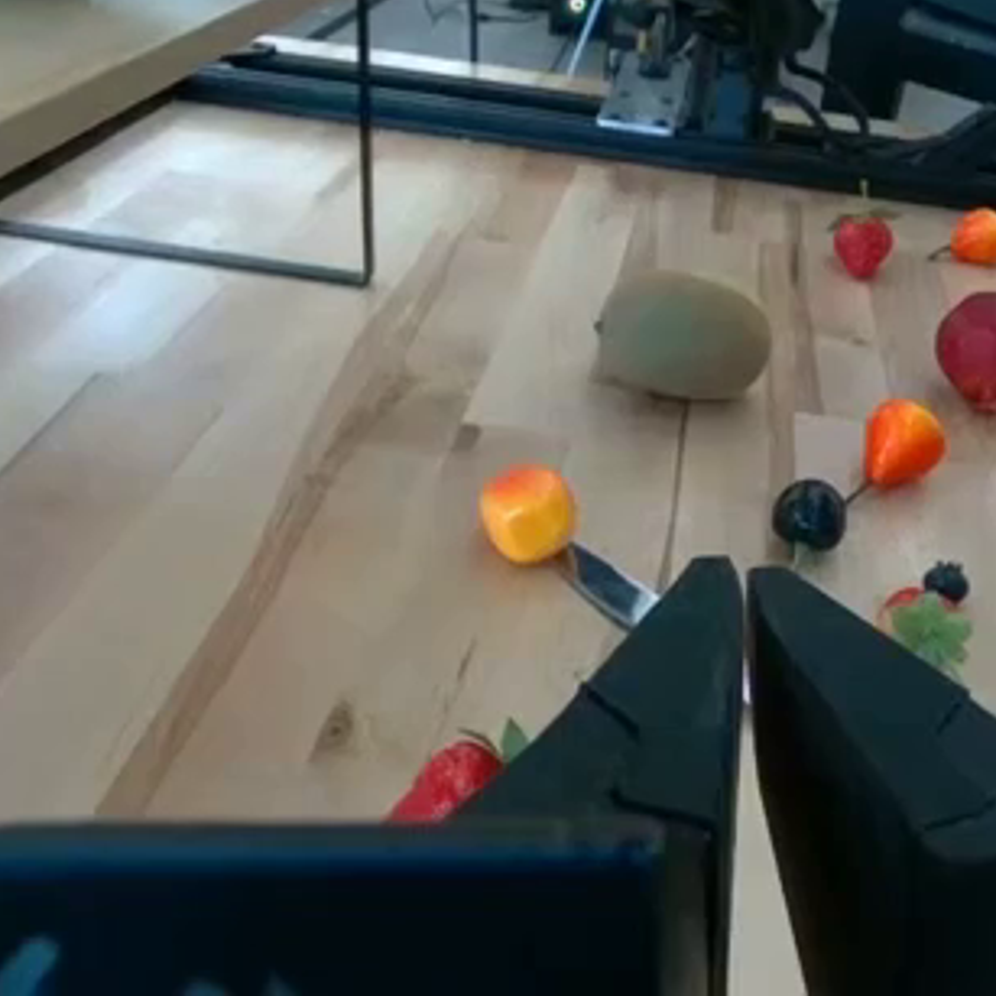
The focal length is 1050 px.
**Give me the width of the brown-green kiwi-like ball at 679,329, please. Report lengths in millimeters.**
Maybe 50 mm.

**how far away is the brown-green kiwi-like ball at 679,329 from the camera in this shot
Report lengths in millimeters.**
Close to 423 mm.

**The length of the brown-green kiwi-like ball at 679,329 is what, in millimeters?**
Looks like 71 mm.

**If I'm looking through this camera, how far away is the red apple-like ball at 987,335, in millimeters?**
451 mm.

